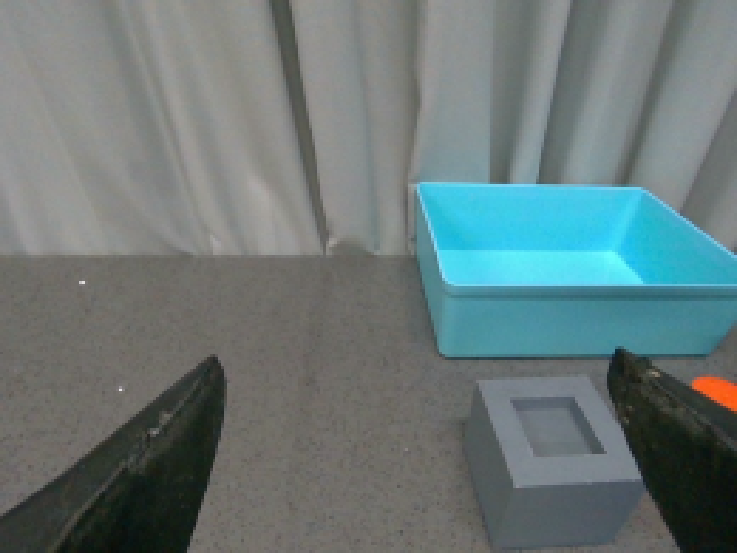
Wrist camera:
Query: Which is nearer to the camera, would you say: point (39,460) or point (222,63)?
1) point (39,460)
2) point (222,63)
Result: 1) point (39,460)
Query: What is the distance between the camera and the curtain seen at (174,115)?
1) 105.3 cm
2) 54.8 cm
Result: 2) 54.8 cm
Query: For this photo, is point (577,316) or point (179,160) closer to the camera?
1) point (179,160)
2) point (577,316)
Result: 2) point (577,316)
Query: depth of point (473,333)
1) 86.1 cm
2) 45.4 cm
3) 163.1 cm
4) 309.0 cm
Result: 2) 45.4 cm
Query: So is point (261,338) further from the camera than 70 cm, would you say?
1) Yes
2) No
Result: 2) No
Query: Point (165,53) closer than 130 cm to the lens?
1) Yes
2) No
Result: 1) Yes
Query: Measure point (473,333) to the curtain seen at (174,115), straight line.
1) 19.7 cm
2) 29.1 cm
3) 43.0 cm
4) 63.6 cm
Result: 3) 43.0 cm
